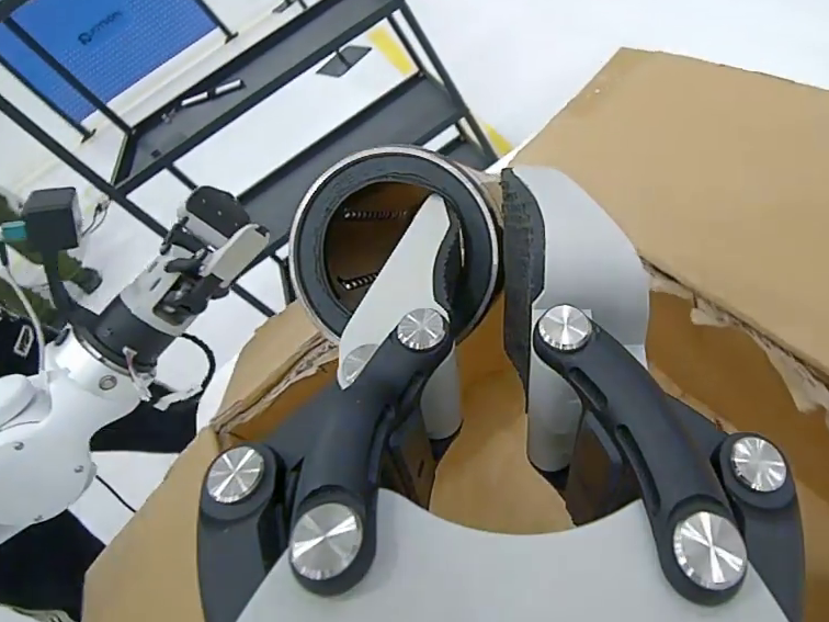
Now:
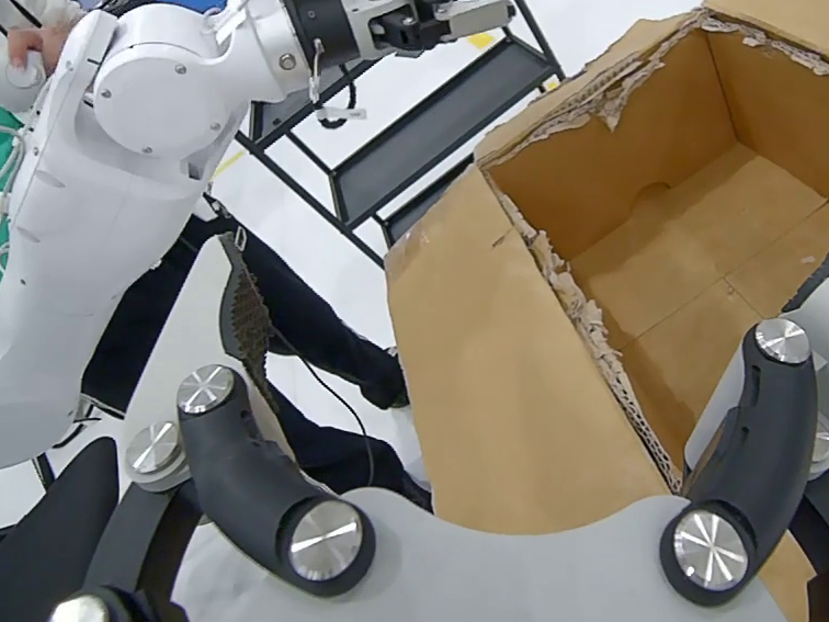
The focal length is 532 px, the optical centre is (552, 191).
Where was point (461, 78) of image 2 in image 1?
[365, 114]
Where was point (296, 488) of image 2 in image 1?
on the gripper
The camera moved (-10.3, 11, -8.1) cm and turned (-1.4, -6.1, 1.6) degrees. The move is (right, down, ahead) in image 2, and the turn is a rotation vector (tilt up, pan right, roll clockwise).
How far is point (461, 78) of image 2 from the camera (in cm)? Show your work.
In image 1: (365, 114)
Lens distortion: small
With the camera's turn undone = (365, 114) rotated by (1.4, 6.1, -1.6) degrees = (424, 108)
Disparity in x = 424 - 461 = -37 px
Pixels from centre = 424 - 552 = -128 px
Depth = (focal length * move right - pixels from centre * move ahead) / disparity = (532 * (-10.3) - (-128) * (-8.1)) / (-37) = (-5479.6 - 1036.8) / (-37) = -6516.4 / (-37) = 176.1 cm
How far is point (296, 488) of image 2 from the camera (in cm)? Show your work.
In image 1: it moves with the camera, so can't triangulate
Depth ~ 6.6 cm
